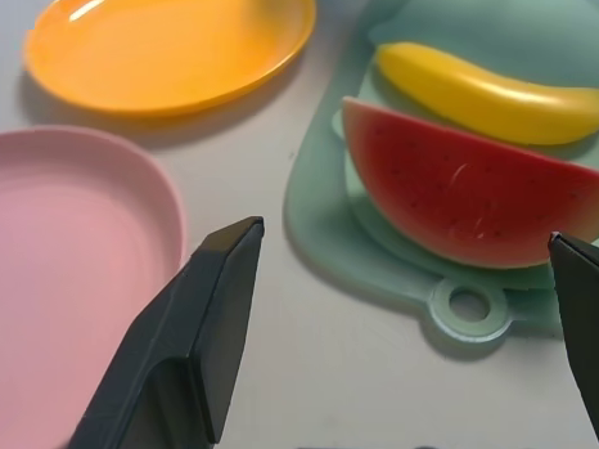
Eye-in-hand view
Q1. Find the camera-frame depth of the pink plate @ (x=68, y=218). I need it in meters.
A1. Looks like 0.28 m.

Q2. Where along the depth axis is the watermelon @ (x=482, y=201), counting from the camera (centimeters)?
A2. It's 21 cm away.

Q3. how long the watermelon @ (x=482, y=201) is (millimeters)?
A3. Around 107 mm long.

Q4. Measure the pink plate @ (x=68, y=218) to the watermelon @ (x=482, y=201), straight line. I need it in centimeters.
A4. About 22 cm, straight-line.

